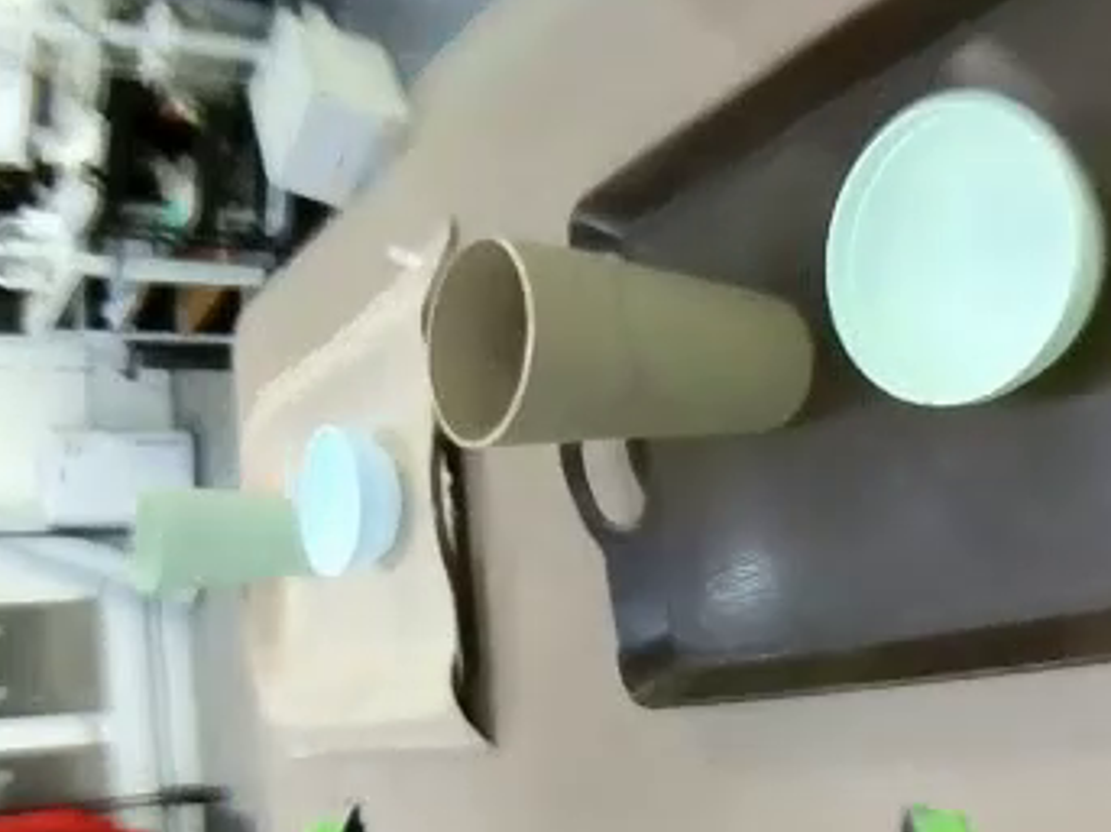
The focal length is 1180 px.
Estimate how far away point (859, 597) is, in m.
0.560
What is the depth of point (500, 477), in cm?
86.2
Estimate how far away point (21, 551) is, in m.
3.684
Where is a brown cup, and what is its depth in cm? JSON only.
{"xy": [620, 348], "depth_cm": 46.2}
